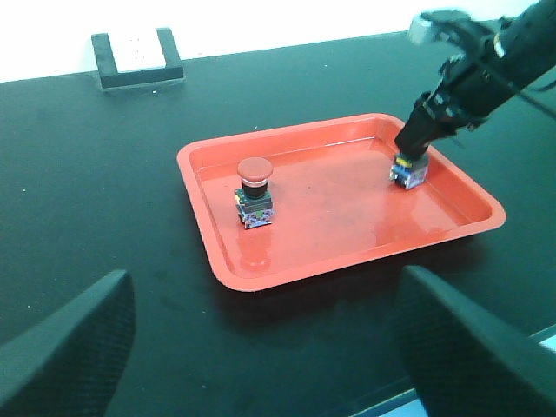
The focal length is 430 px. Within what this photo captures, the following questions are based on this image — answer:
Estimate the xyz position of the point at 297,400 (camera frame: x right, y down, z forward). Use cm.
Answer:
(2.2, 16.7, 34.2)

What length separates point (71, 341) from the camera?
8.0 centimetres

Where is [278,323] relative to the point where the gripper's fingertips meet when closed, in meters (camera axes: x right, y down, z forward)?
(0.008, 0.093, 0.274)

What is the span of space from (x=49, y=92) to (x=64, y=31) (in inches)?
4.53

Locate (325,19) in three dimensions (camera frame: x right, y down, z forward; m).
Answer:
(0.123, -0.375, 0.948)

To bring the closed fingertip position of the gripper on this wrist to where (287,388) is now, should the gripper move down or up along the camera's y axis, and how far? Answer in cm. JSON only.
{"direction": "down", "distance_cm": 13.1}

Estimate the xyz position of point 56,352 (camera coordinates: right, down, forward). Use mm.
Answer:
(-38, 29, 76)

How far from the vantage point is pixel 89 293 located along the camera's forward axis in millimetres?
97

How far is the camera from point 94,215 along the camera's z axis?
504 mm

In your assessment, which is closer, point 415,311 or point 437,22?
point 415,311

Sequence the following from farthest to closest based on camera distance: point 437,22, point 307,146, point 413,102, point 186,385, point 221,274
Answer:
1. point 413,102
2. point 307,146
3. point 437,22
4. point 221,274
5. point 186,385

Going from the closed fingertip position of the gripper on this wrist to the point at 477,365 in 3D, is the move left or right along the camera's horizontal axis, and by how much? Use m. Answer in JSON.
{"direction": "right", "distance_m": 0.036}

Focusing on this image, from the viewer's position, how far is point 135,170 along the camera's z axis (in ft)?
1.891

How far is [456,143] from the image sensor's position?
645 mm

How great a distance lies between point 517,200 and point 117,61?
666 millimetres

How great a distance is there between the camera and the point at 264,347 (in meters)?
0.377

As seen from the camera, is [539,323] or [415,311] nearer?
[415,311]

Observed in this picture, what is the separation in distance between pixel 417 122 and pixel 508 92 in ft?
0.322

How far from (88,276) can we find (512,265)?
439 mm

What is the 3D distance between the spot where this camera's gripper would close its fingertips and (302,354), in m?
0.277

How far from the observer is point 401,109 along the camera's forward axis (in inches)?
28.75

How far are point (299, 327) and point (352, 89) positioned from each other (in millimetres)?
518

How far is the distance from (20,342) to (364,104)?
718mm

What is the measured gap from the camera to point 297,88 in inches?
30.99

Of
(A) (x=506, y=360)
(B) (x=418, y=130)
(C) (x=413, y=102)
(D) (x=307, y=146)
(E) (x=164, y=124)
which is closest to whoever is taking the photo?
(A) (x=506, y=360)

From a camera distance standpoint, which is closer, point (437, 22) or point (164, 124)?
point (437, 22)

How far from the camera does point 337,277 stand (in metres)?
0.437
